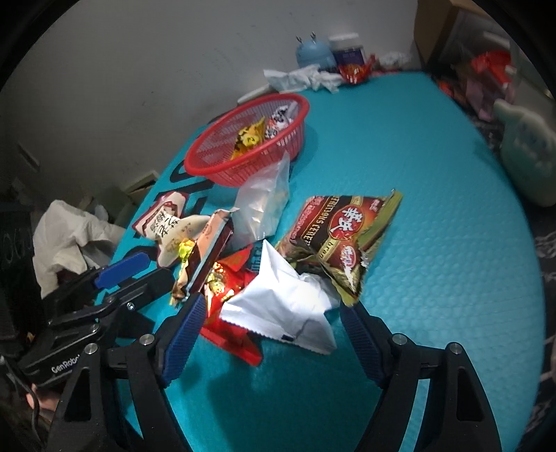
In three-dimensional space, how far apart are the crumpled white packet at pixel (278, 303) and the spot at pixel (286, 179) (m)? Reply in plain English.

The spot at pixel (286, 179) lies at a distance from the crumpled white packet at pixel (278, 303) of about 0.124m.

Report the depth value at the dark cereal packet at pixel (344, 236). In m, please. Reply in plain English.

The dark cereal packet at pixel (344, 236) is at a depth of 0.109m.

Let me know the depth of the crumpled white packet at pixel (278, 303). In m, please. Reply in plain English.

From the viewpoint of this photo, the crumpled white packet at pixel (278, 303) is 0.115m away.

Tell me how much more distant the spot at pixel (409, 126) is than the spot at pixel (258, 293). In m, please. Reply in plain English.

The spot at pixel (409, 126) sits deeper in the scene than the spot at pixel (258, 293), by 0.077m.

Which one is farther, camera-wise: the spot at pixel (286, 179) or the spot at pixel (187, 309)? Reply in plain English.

Of the spot at pixel (286, 179) and the spot at pixel (187, 309), the one with the larger depth is the spot at pixel (286, 179).

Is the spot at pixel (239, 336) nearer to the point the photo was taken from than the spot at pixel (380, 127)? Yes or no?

yes

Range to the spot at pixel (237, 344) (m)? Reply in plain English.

The spot at pixel (237, 344) is at a depth of 0.139m.

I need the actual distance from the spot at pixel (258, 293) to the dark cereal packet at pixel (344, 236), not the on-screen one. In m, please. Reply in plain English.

The distance of the spot at pixel (258, 293) from the dark cereal packet at pixel (344, 236) is about 0.056m.

